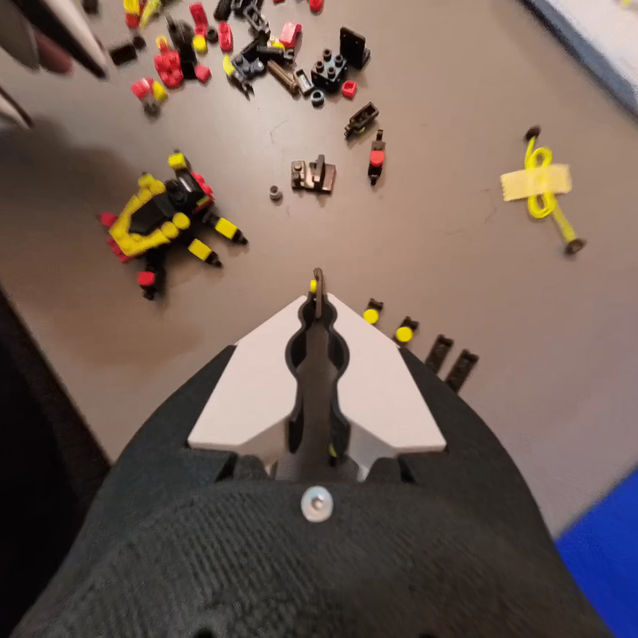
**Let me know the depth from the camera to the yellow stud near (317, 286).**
About 15.0 centimeters

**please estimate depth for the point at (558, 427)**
About 14.0 centimeters

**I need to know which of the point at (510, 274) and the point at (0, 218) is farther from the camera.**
The point at (0, 218)

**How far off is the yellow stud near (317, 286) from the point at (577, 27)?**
About 20.0 centimeters

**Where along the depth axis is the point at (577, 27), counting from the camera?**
About 14.6 centimeters

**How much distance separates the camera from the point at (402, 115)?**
About 16.0 centimeters

